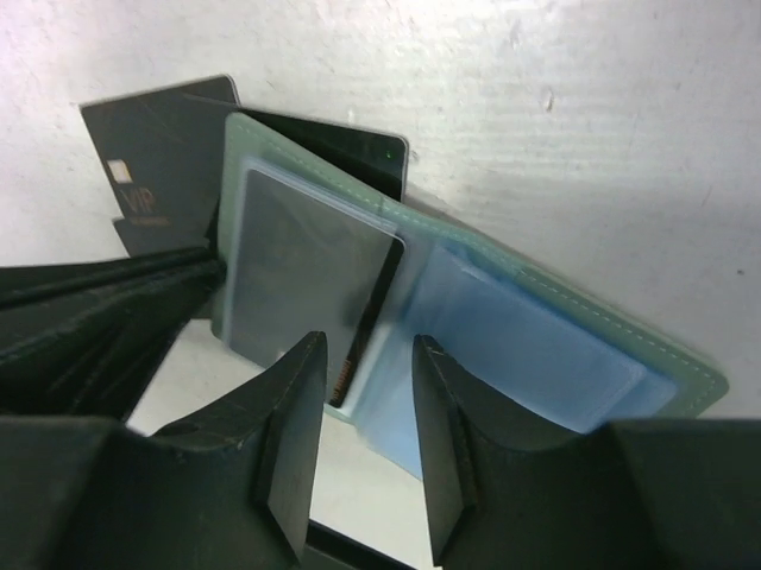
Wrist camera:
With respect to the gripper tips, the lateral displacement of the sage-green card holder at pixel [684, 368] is 8.2 cm to the right.
